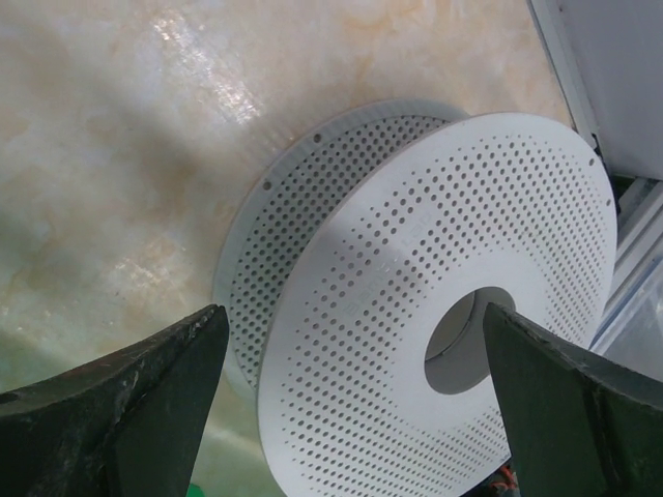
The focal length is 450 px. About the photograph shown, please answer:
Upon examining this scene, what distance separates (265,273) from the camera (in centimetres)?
21.1

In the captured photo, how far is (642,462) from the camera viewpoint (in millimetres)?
62

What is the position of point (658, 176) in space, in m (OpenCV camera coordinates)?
(0.278, -0.061, 0.357)

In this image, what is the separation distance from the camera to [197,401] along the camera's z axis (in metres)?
0.12

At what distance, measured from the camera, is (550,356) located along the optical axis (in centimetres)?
9.5

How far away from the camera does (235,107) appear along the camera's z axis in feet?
0.59

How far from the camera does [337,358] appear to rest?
0.529 feet

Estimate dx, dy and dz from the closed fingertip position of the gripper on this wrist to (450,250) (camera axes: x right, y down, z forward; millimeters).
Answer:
(37, -21, 20)

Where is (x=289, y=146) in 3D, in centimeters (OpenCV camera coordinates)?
(-1.8, -4.4, 19.7)

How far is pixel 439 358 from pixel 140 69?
0.18 m

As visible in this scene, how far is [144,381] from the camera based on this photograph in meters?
0.09

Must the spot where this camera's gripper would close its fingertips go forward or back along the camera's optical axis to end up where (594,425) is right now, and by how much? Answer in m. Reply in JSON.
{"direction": "back", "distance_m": 0.073}

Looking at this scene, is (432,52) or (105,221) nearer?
(105,221)

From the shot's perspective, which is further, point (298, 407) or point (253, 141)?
point (253, 141)

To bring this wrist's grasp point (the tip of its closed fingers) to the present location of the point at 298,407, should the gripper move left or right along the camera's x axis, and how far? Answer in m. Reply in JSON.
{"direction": "left", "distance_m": 0.020}

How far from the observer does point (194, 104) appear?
17.5 centimetres

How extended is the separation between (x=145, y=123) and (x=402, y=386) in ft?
0.47

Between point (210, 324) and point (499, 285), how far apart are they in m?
0.12

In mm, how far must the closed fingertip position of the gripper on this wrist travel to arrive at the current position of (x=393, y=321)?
25

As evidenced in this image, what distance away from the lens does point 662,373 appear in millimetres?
484

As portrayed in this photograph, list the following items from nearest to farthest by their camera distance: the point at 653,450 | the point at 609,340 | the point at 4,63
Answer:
the point at 653,450
the point at 4,63
the point at 609,340

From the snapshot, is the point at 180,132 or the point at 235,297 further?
the point at 235,297

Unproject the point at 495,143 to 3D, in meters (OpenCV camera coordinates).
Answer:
(0.060, -0.039, 0.160)

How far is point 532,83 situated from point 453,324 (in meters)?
0.15

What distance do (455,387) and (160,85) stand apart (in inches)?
7.04

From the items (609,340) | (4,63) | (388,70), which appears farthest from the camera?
(609,340)

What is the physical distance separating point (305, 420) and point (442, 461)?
0.09 m
